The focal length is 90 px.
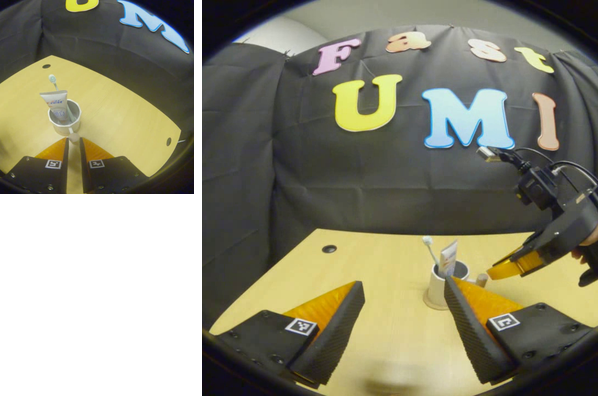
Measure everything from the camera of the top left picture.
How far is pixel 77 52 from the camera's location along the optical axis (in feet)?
1.88

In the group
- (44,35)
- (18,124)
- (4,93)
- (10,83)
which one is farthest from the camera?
(44,35)

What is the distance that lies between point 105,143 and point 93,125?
9.6cm

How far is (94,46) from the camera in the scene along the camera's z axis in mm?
482

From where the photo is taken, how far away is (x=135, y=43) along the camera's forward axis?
1.108 ft

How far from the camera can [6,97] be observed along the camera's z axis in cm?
27.4

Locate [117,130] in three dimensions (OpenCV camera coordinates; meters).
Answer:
(0.092, 0.155, 0.339)

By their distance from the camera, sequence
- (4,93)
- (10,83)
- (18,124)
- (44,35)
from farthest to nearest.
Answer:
(44,35), (10,83), (4,93), (18,124)

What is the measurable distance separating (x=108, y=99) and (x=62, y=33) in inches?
25.42

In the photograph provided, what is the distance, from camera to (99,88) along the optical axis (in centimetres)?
47.0

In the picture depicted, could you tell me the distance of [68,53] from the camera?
606mm

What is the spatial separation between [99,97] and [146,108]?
0.30m

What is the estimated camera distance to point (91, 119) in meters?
0.35

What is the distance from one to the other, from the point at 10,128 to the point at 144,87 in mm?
707

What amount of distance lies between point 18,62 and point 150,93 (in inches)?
47.07

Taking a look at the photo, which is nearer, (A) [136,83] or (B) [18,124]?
(B) [18,124]

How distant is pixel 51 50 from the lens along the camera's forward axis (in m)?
0.58

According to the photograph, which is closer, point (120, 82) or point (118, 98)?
point (118, 98)

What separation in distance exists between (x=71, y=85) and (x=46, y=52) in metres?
0.50

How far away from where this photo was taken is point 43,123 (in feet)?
0.88

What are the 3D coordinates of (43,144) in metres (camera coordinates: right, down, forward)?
(-0.172, 0.188, 0.222)

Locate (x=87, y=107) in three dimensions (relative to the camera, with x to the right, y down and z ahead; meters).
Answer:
(-0.039, 0.053, 0.377)
